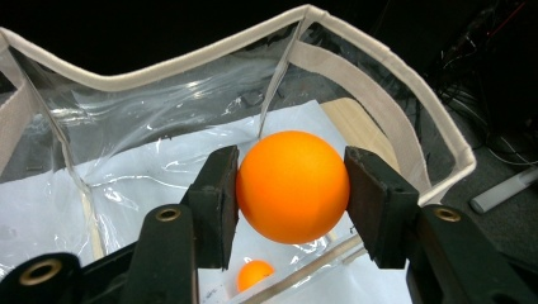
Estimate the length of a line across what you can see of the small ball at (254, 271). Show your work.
Actual size ≈ 3.5 cm
Endpoints: (237, 283), (267, 263)
Size in the image = √((267 - 237)² + (283 - 263)²) = 36 px
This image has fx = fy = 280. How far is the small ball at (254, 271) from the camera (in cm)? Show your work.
Distance = focal length · actual size / size in the image = 280 · 3.5 / 36 = 27.2 cm
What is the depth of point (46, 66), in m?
0.16
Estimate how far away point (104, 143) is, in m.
0.27
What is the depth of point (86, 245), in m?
0.29
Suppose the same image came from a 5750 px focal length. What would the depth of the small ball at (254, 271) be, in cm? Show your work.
Distance = focal length · actual size / size in the image = 5750 · 3.5 / 36 = 559.0 cm
